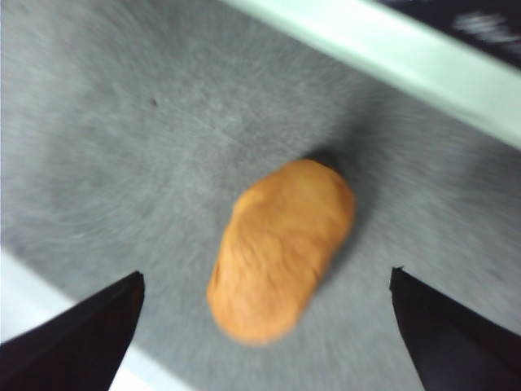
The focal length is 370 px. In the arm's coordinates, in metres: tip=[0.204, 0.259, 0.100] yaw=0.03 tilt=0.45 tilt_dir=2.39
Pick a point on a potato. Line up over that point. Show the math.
Potato: at (281, 248)
Spot straight below the gripper: (293, 260)
Error right in the image ≈ -0.005 m
Error up in the image ≈ 0.004 m
Image right, in the arm's axes = (cos(yaw), sin(yaw)) = (cos(0.03), sin(0.03)) = (1.000, 0.030)
Image up, in the arm's axes = (-sin(yaw), cos(yaw)) = (-0.030, 1.000)
Move = error right × image right + error up × image up = -0.005 × (1.000, 0.030) + 0.004 × (-0.030, 1.000) = (-0.005, 0.004) m
New position = tip + move = (0.204, 0.259) + (-0.005, 0.004) = (0.199, 0.263) m
Length of the move = √((-0.005)² + 0.004²) = 0.006 m
Already lined up (within 0.02 m)? 0.006 < 0.02, so yes
